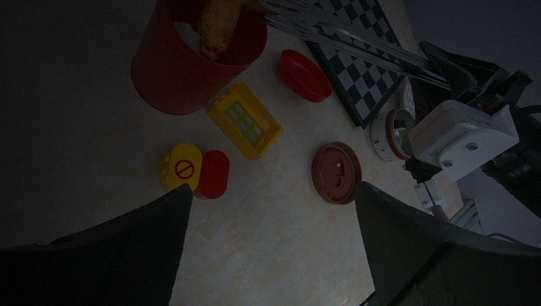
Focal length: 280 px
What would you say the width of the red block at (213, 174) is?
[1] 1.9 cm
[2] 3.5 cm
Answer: [2]
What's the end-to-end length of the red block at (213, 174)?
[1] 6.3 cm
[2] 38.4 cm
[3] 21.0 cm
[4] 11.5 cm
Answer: [1]
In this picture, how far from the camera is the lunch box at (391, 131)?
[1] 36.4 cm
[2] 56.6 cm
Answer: [2]
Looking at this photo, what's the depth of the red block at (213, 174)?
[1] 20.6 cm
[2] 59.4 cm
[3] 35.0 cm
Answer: [3]
